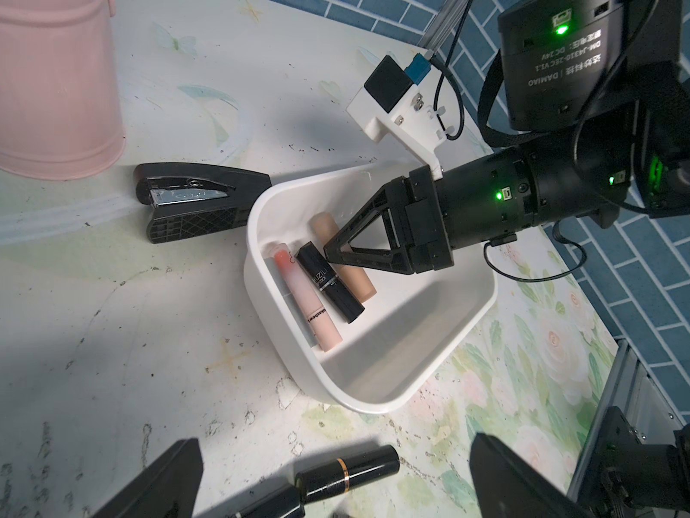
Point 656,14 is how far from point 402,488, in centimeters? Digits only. 29.8
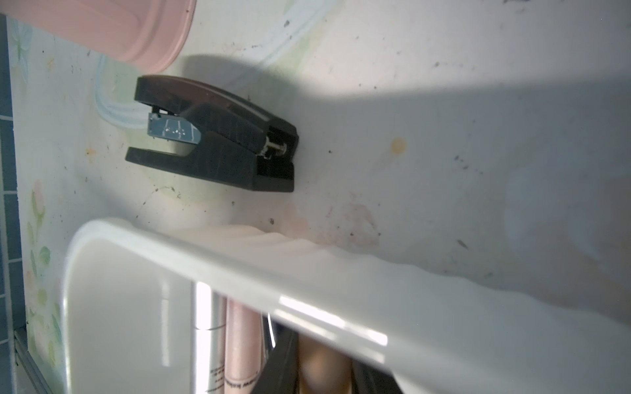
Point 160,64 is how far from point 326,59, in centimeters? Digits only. 12.8
